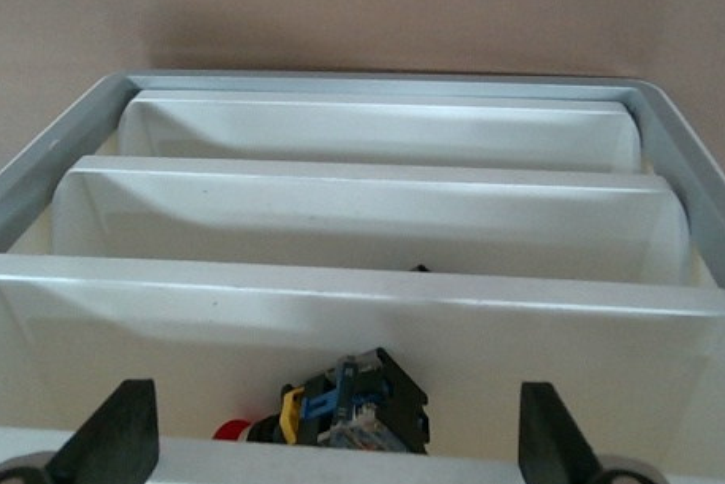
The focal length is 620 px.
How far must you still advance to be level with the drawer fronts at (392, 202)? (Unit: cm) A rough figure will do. 10
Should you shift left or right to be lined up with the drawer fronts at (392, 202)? right
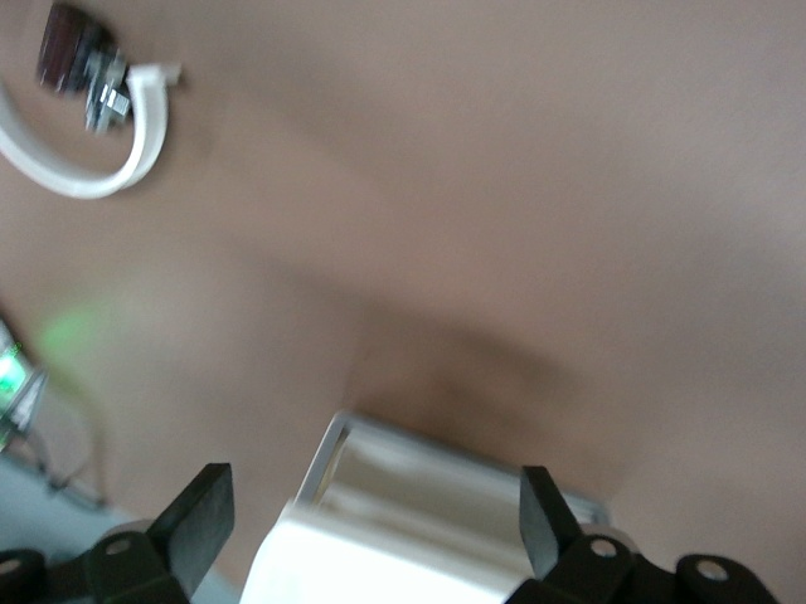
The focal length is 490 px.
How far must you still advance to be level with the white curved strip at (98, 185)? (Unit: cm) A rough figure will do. 24
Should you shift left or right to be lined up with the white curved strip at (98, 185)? left
